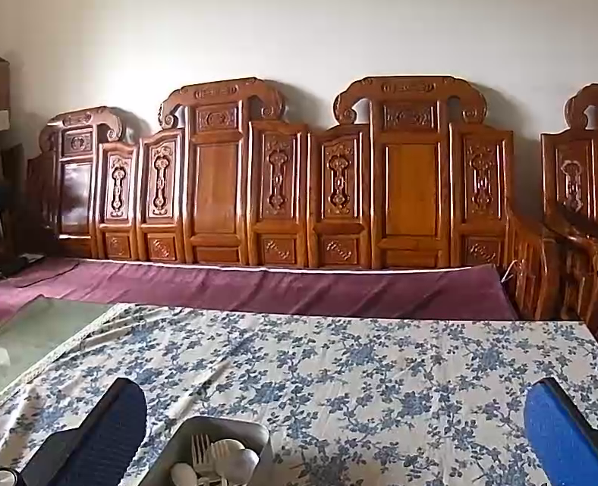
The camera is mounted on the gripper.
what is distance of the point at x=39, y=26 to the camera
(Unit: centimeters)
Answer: 186 centimetres
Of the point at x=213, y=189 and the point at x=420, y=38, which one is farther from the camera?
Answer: the point at x=213, y=189
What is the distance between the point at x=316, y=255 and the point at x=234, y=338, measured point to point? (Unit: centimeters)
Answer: 76 centimetres
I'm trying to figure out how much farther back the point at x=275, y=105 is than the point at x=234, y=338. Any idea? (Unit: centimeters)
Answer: 73 centimetres
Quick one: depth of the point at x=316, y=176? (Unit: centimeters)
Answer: 161 centimetres
